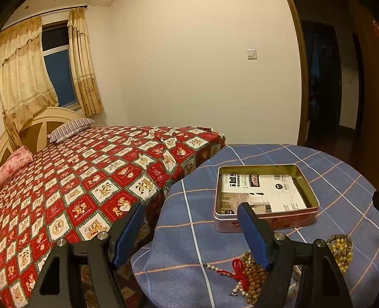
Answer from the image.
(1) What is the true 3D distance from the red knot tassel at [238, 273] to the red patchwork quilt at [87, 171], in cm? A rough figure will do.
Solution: About 62 centimeters, straight-line.
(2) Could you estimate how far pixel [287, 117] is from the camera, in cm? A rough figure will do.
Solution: Looks like 119 centimeters.
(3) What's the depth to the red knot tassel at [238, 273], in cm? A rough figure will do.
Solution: 16 centimeters, roughly.
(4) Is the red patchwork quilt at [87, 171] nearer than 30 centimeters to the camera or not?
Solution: No
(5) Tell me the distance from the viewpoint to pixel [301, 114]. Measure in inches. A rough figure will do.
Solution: 43 inches, roughly.
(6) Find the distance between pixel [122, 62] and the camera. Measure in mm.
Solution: Close to 1917 millimeters.
